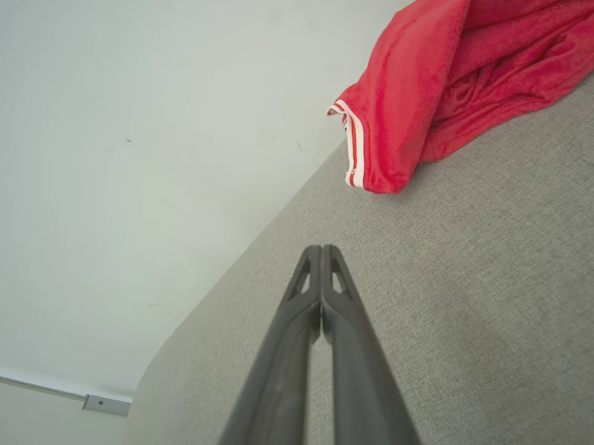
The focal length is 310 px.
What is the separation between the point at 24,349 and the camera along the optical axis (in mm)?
866

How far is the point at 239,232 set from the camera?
682 millimetres

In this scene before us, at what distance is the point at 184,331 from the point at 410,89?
1.747 feet

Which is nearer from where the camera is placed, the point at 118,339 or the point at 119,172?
the point at 119,172

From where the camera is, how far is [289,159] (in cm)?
58.9

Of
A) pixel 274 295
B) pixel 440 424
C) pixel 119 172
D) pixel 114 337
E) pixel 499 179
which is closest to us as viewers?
pixel 440 424

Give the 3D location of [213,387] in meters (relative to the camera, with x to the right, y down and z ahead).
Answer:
(-0.091, 0.180, 0.341)

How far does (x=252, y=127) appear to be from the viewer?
0.554 m

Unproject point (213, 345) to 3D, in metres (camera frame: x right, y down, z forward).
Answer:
(-0.104, 0.155, 0.395)

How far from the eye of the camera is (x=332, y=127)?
1.819 feet

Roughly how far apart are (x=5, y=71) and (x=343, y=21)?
0.518 meters

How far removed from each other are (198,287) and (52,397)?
2.043 ft

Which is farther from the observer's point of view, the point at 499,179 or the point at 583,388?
the point at 499,179

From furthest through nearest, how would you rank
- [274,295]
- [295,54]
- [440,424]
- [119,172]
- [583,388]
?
[119,172]
[295,54]
[274,295]
[440,424]
[583,388]

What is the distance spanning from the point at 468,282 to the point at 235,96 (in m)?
0.481

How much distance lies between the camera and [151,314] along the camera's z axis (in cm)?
82.1

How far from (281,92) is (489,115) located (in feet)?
1.283

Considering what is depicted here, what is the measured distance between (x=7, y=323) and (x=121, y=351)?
27.5 cm

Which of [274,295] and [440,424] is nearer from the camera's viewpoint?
[440,424]

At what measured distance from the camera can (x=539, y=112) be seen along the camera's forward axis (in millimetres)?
174

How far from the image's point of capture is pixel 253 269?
0.419m

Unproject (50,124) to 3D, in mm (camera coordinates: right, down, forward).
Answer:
(-409, -163, 534)

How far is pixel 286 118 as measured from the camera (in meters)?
0.545
